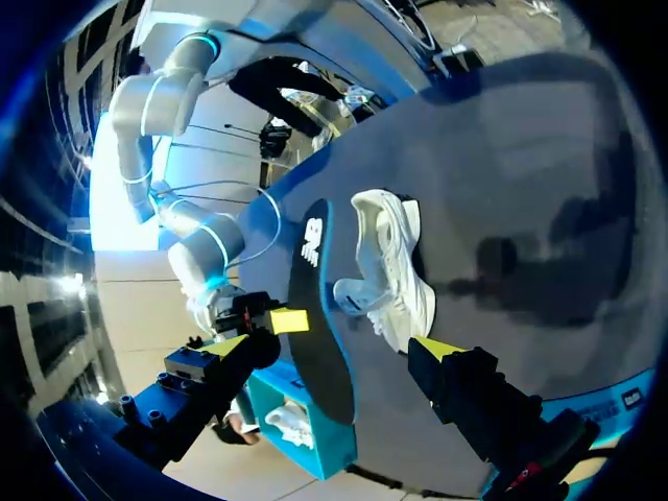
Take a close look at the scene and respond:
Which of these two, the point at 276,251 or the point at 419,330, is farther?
the point at 276,251

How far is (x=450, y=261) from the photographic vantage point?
339 mm

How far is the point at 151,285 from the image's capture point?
1.548 metres

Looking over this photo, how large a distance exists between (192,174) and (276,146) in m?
0.949

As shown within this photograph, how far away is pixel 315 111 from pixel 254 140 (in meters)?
0.855

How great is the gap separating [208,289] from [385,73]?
2.707ft

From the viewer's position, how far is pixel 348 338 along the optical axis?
50.3 centimetres

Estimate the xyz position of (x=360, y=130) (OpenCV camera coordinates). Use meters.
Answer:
(0.071, -0.307, 0.479)

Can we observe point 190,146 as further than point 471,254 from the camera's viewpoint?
Yes

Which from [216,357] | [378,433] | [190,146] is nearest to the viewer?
[216,357]

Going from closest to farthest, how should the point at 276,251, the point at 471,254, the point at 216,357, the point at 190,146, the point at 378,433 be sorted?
the point at 216,357 < the point at 471,254 < the point at 378,433 < the point at 276,251 < the point at 190,146

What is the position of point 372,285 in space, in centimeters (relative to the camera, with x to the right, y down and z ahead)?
(6.3, 4.7, 34.3)

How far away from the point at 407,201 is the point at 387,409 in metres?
0.454

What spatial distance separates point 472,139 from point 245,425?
197.5 centimetres

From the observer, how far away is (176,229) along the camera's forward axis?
1.474 feet

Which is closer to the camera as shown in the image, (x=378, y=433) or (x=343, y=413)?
(x=343, y=413)

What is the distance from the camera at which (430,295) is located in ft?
1.151

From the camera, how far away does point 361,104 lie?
3.212ft

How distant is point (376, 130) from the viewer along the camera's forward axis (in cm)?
44.5

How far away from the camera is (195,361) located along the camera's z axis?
0.207ft

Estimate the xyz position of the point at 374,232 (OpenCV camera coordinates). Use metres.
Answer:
(0.078, -0.043, 0.401)

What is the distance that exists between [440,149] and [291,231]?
0.484 meters

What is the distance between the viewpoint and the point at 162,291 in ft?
5.335
